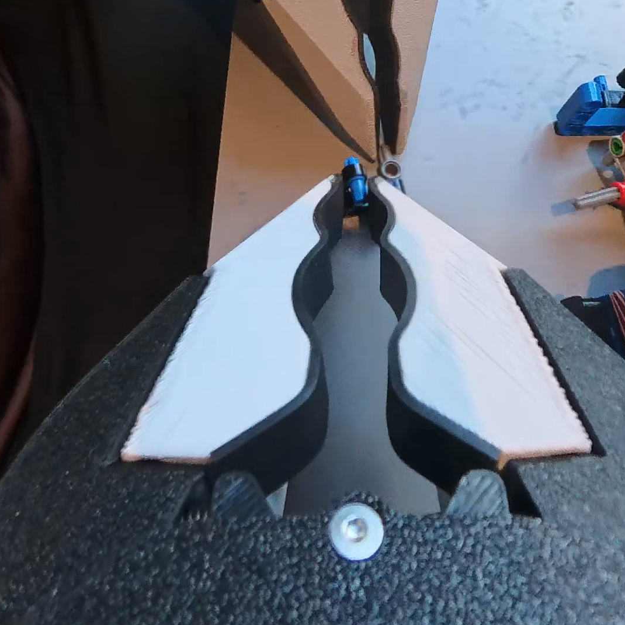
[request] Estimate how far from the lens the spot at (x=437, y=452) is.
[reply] 0.073 meters
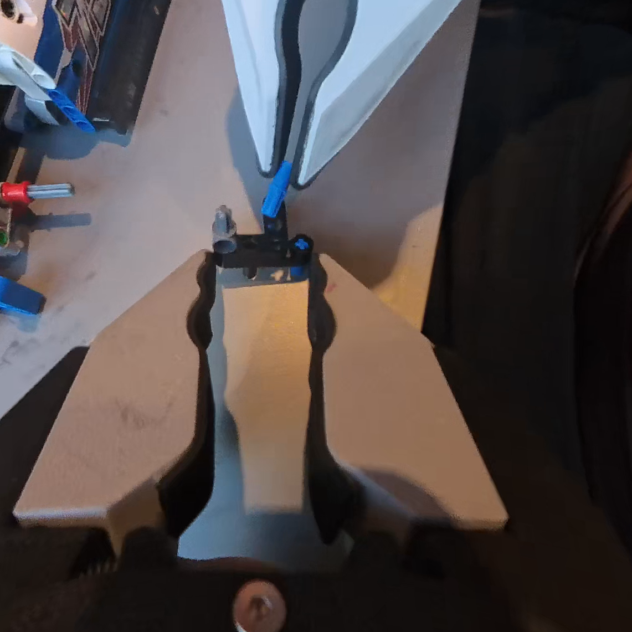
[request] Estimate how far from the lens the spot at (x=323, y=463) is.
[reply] 0.073 meters
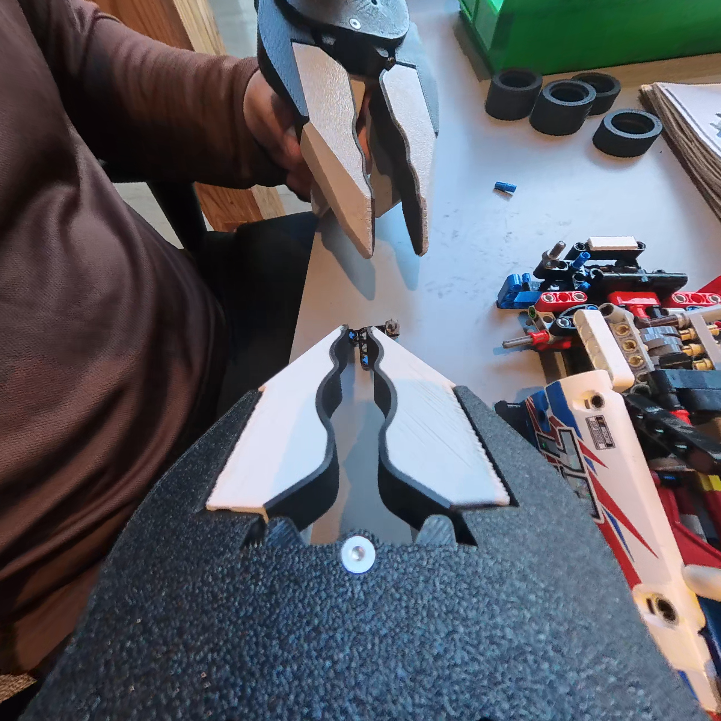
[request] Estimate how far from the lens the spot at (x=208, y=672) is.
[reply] 0.039 meters
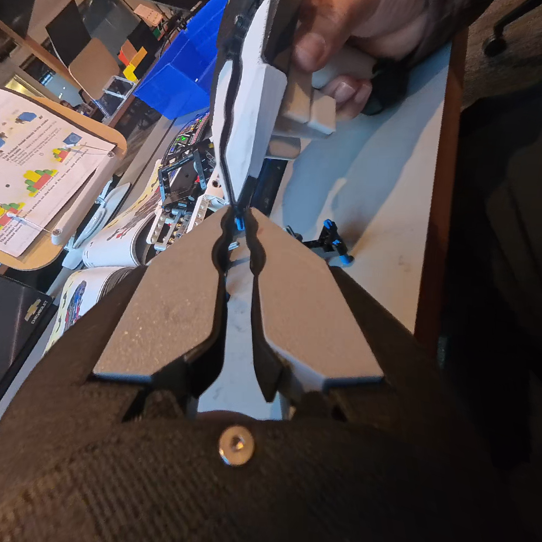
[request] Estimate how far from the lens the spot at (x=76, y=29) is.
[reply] 1.474 meters
